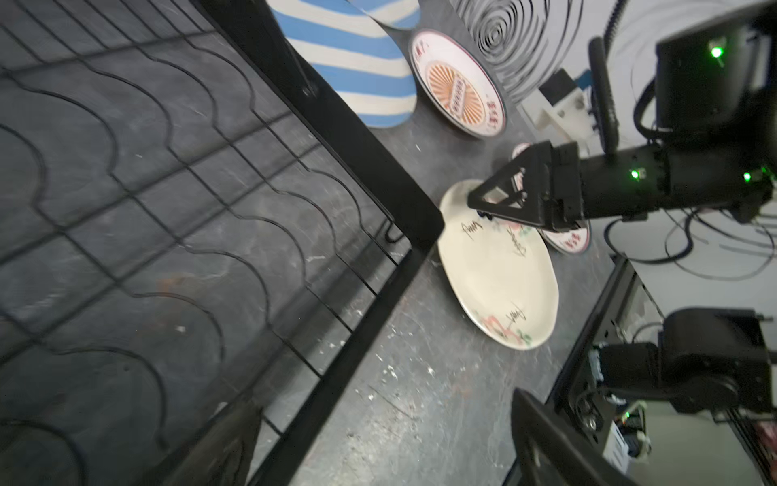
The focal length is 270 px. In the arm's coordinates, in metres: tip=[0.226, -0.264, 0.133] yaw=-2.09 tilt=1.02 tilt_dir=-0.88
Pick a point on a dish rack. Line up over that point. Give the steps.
Dish rack: pixel (219, 233)
Going straight down, the gripper lands at: (300, 393)
Error right in the picture ≈ -0.073 m
Error up in the picture ≈ 0.097 m
Picture right, in the arm's axes = (cos(yaw), sin(yaw)) = (cos(-2.09), sin(-2.09)) = (-0.496, -0.868)
Picture up, in the arm's axes = (-sin(yaw), cos(yaw)) = (0.868, -0.496)
Move = error right * picture right + error up * picture up = -0.073 * (-0.496, -0.868) + 0.097 * (0.868, -0.496) = (0.120, 0.015) m
New position = tip + move = (0.226, -0.264) + (0.120, 0.015) = (0.346, -0.249) m
Distance to move = sqrt(0.120^2 + 0.015^2) = 0.121 m
Lined up already (within 0.02 m)? 0.121 >= 0.02, so no
